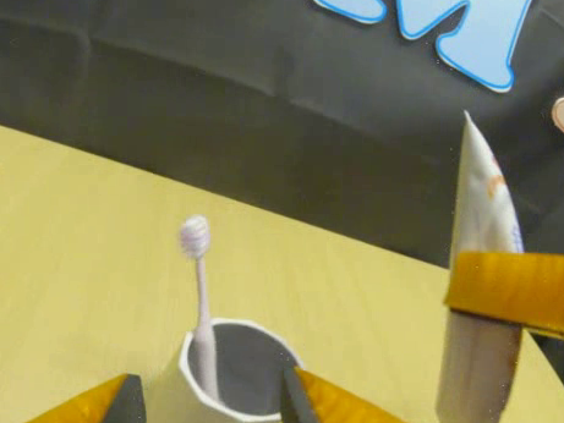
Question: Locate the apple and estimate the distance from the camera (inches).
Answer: No apple visible

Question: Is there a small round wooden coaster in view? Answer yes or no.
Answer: No

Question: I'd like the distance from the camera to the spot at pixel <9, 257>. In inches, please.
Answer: About 11.6 inches

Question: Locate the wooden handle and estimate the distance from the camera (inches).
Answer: Not in the image

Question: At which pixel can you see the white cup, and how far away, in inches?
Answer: <187, 418>, 7.6 inches

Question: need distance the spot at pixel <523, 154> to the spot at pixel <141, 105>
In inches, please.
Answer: About 25.4 inches

